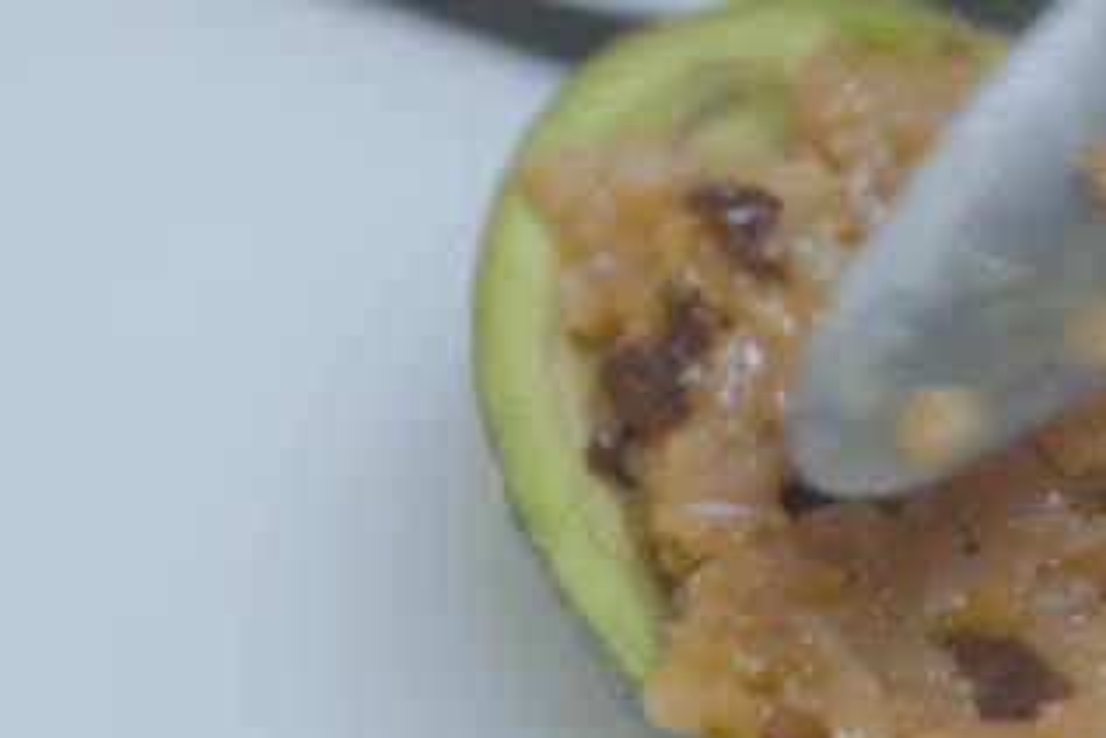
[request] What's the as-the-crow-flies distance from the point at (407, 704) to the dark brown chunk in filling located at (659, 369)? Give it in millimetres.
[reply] Best guess: 46 mm.
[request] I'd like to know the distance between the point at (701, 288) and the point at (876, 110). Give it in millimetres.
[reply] It comes to 23 mm.
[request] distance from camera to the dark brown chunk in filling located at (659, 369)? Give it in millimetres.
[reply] It's 324 mm away.
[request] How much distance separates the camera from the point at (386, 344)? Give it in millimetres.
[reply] It's 367 mm away.
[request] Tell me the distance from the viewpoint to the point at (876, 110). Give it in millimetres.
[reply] Somewhere near 336 mm.
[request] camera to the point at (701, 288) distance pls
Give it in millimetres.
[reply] I'd estimate 328 mm.
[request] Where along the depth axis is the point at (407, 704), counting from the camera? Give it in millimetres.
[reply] I'd say 351 mm.
